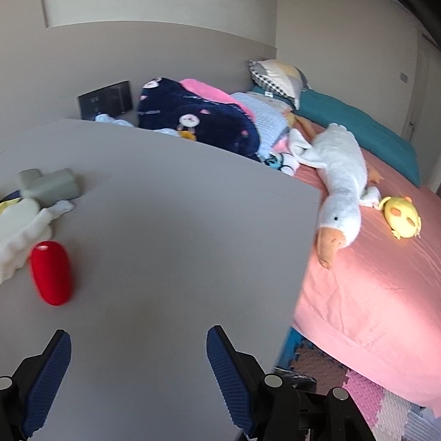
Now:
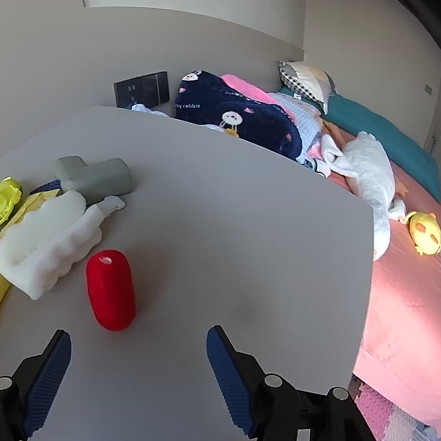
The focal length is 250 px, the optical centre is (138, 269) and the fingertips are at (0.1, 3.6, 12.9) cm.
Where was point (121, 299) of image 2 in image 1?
[55, 278]
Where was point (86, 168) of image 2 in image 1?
[41, 178]
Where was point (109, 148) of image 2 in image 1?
[66, 158]
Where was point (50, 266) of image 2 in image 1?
[7, 257]
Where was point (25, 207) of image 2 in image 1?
out of view
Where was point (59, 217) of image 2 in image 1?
[16, 220]
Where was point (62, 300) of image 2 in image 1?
[19, 285]
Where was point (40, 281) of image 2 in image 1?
out of view
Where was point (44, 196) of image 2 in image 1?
[7, 204]
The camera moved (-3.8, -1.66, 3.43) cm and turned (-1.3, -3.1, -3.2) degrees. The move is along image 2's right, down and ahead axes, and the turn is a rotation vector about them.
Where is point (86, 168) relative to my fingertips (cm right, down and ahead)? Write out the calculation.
Match in image 1: (41, 178)
Lens distortion: too large to triangulate
Depth ≈ 20.6 cm
Right of the camera ≈ -4.6 cm
Down from the camera ≈ -9.0 cm
Offset = (right, down, depth) - fingertips = (-4.6, -9.0, 20.6) - (0.1, 3.6, 12.9) = (-4.7, -12.6, 7.7) cm
Between the fingers? no
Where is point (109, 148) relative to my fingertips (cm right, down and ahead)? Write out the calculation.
Match in image 1: (66, 158)
Lens distortion: too large to triangulate
Depth ≈ 28.8 cm
Right of the camera ≈ -3.8 cm
Down from the camera ≈ -15.4 cm
Offset = (right, down, depth) - fingertips = (-3.8, -15.4, 28.8) - (0.1, 3.6, 12.9) = (-3.9, -19.0, 15.9) cm
Between the fingers? no
